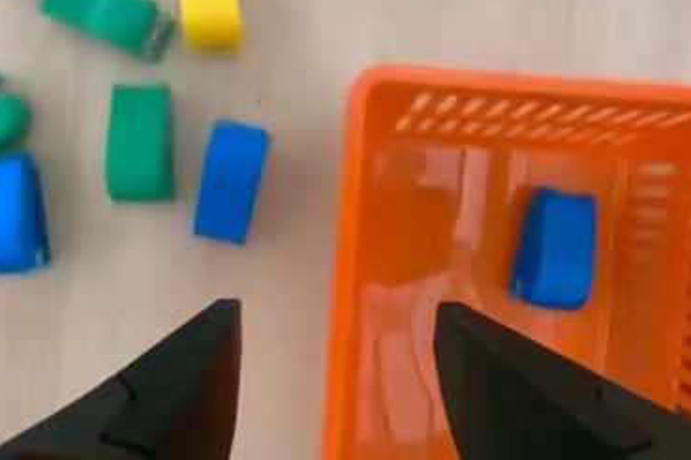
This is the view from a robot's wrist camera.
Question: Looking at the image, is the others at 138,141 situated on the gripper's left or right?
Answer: left

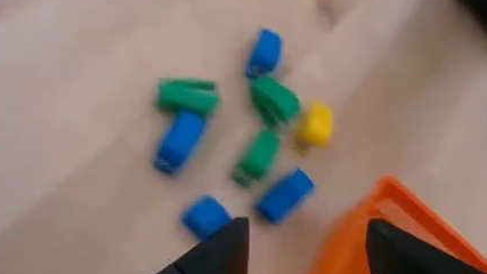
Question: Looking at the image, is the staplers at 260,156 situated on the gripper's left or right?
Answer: left

